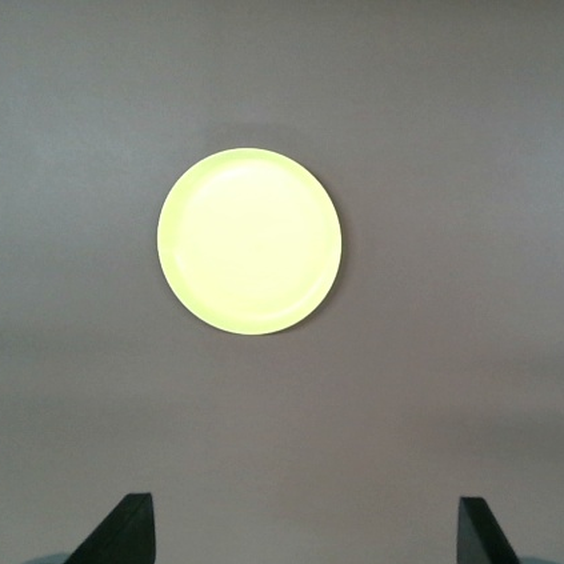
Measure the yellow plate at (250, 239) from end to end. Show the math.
Actual size ≈ 18.6 cm
Edges: (249, 148), (249, 334)
Apparent size = 334 - 148 = 186 px
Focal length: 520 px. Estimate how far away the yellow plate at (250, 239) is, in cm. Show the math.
Depth = focal length × actual size / apparent size = 520 × 18.6 / 186 = 52.0 cm
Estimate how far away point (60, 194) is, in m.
0.529
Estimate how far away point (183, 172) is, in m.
0.523
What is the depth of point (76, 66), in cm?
50.7
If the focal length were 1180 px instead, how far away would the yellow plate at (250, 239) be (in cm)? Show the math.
Depth = focal length × actual size / apparent size = 1180 × 18.6 / 186 = 118.0 cm
